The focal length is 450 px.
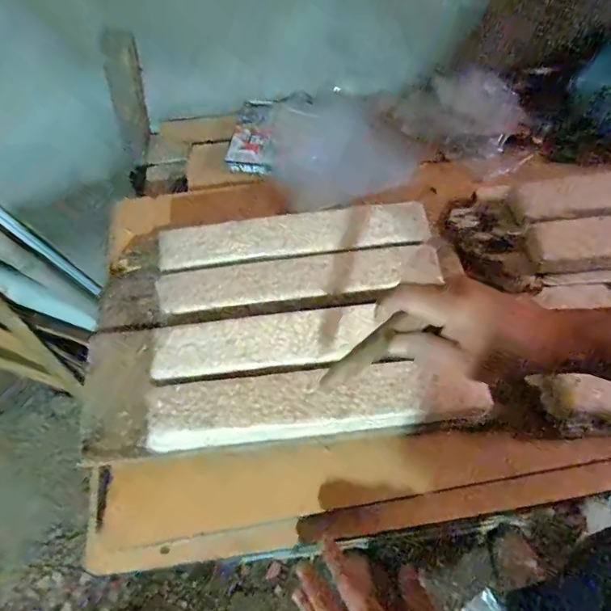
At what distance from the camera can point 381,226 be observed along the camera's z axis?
0.634 metres

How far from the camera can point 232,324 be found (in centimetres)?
53.8

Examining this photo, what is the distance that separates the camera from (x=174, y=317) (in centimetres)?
57.0

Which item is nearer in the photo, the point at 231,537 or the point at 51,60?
the point at 231,537

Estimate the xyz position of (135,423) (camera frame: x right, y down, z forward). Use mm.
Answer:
(-198, 138, 528)

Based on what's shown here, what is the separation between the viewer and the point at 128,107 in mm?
788

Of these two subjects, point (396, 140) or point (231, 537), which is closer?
point (231, 537)

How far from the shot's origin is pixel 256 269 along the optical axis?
0.601m

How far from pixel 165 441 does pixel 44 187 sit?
0.771 m

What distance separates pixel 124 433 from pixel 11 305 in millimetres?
863

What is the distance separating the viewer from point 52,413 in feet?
5.096

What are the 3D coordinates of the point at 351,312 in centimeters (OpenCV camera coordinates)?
(5.6, 0.8, 54.9)

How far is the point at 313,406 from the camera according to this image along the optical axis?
491 mm

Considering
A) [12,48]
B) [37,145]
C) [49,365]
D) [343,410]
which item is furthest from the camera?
[49,365]

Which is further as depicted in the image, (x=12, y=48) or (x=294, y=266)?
(x=12, y=48)

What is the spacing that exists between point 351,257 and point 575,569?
1.324ft

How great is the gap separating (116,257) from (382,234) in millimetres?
394

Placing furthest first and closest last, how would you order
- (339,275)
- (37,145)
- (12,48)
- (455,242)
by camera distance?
(37,145) → (12,48) → (455,242) → (339,275)

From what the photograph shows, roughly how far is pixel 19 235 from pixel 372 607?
104.0cm

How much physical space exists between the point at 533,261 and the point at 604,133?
319 millimetres

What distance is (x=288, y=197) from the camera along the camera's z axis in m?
0.735

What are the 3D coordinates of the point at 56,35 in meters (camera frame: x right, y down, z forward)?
(-0.440, -0.477, 0.800)

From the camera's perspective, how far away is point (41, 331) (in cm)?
124.5
